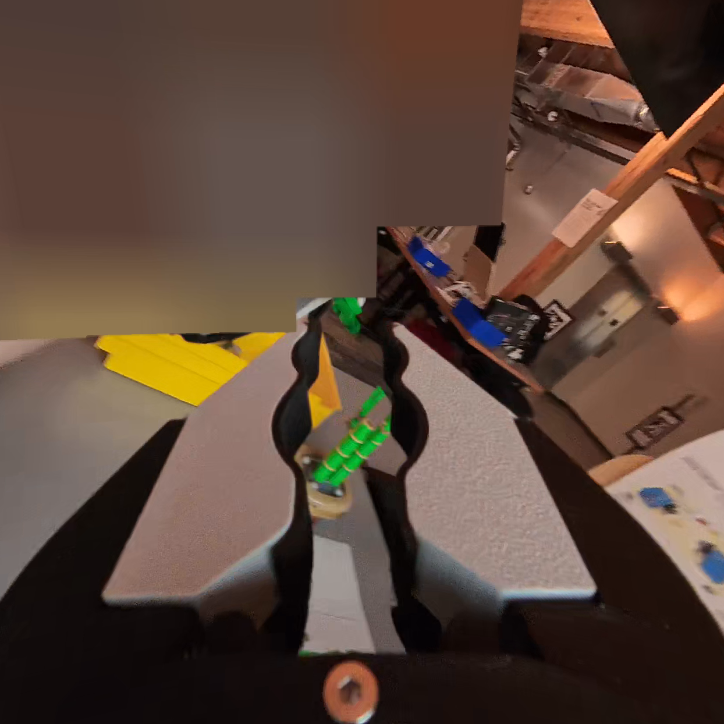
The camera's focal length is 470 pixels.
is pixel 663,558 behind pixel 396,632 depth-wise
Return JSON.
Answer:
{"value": false}
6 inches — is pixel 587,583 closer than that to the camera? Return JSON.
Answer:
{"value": true}
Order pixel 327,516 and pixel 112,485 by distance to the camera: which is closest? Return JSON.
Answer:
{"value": "pixel 112,485"}
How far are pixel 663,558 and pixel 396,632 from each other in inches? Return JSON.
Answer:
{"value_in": 21.8}
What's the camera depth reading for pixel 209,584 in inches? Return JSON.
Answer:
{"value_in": 2.5}
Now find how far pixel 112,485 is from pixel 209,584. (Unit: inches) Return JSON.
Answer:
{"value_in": 1.1}
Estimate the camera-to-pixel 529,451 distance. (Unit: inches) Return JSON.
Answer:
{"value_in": 3.4}
